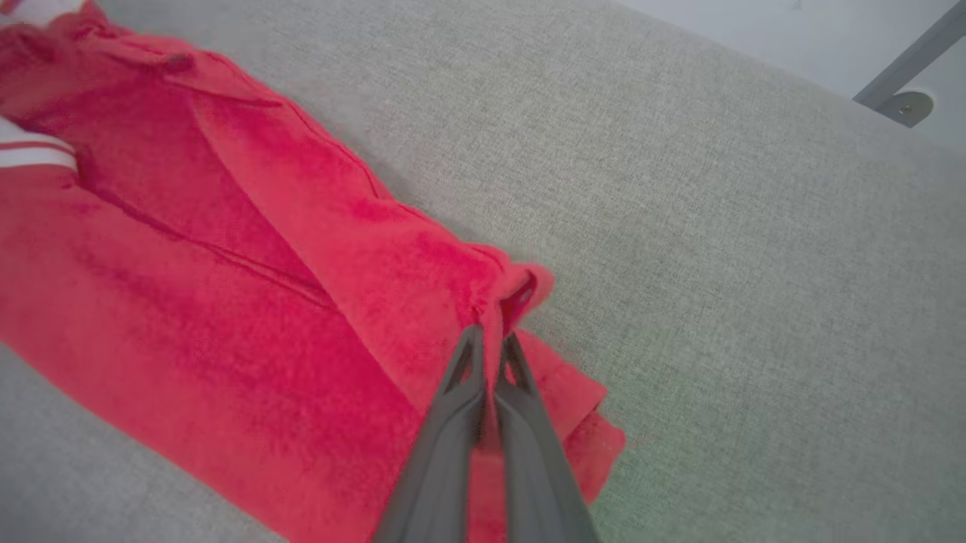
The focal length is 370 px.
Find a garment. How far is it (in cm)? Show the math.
Location: (227, 302)
Edges: (105, 419), (306, 116)
Size in pixels = sqrt((306 - 105)^2 + (419 - 116)^2) = 364 px
Physical size: about 15.4 cm
Depth = focal length * physical size / size in pixels = 370 * 15.4 / 364 = 15.7 cm
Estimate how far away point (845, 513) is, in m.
0.143
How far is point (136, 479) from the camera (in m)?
0.150
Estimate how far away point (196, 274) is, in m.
0.164
